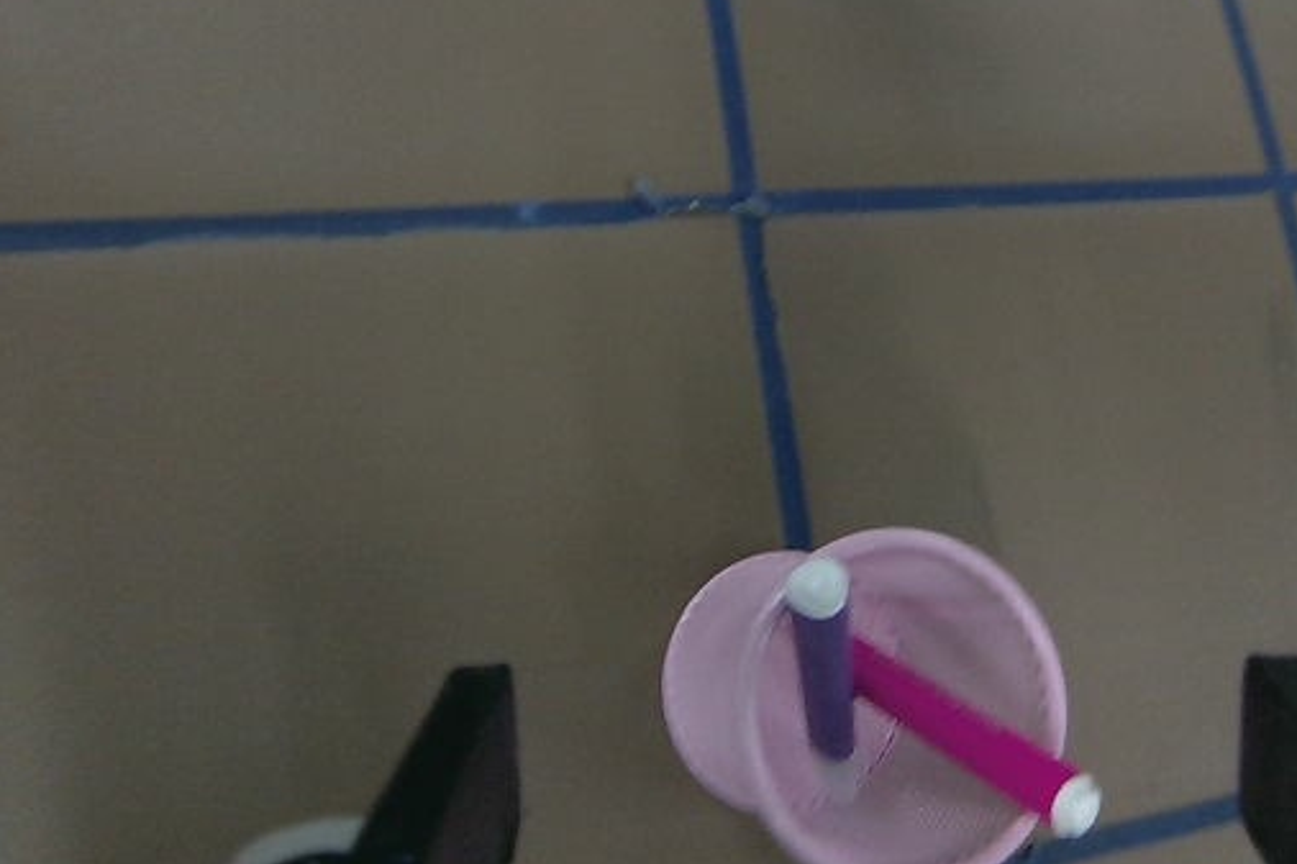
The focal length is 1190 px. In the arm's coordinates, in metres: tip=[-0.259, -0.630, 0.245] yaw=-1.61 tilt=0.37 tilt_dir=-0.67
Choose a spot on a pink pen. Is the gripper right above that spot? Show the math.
Pink pen: at (1047, 785)
Where the gripper would land: (655, 565)
Offset right in the image ≈ 0.081 m
Offset up in the image ≈ -0.046 m
Image right, in the arm's axes = (cos(yaw), sin(yaw)) = (cos(-1.61), sin(-1.61)) = (-0.039, -0.999)
Image up, in the arm's axes = (-sin(yaw), cos(yaw)) = (0.999, -0.039)
Move = offset right · image right + offset up · image up = 0.081 · (-0.039, -0.999) + (-0.046) · (0.999, -0.039) = (-0.049, -0.079) m
Goal = tip + move = (-0.259, -0.630) + (-0.049, -0.079) = (-0.308, -0.709) m
Distance to move = √((-0.049)² + (-0.079)²) = 0.093 m
Lined up (within 0.02 m)? 0.093 ≥ 0.02, so no
